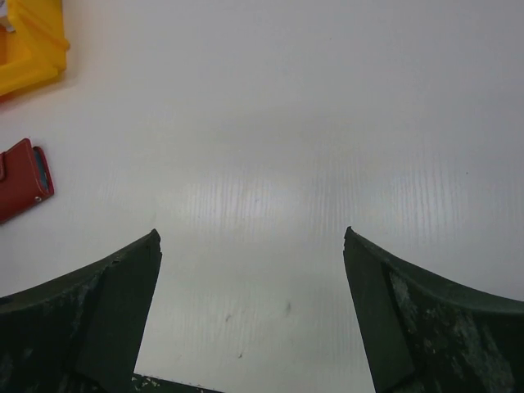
Input: Are the gripper fingertips closer than 10 in to the red cover at pixel column 22, row 190? Answer yes or no.
Output: no
